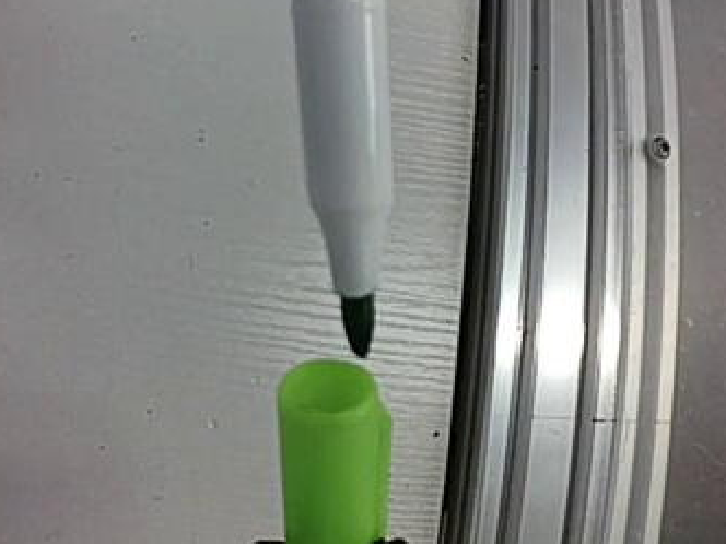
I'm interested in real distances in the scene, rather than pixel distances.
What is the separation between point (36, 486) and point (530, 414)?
0.633 feet

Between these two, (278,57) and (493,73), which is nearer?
(278,57)

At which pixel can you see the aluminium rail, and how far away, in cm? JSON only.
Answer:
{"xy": [565, 226], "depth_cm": 30.6}

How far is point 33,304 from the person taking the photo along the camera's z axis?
260 millimetres

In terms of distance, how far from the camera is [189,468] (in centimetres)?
26.8

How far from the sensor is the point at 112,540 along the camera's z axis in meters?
0.258

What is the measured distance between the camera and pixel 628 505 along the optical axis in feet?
0.973

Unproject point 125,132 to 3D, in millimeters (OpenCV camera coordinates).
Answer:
(-92, -53, 276)

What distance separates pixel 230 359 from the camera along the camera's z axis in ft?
0.907

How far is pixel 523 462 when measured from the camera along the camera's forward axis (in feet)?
0.951

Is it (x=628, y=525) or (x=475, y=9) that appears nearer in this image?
(x=628, y=525)

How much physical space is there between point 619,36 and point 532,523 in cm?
22.1

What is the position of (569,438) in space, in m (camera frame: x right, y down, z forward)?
(0.084, 0.069, 0.294)

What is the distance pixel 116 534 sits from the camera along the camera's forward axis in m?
0.258

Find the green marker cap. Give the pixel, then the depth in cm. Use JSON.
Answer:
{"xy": [331, 490], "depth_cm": 7.9}

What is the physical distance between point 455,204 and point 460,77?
5.7 cm

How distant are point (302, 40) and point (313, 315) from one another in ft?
0.747

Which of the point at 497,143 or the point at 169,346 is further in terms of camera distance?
the point at 497,143

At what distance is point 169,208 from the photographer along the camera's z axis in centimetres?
27.7
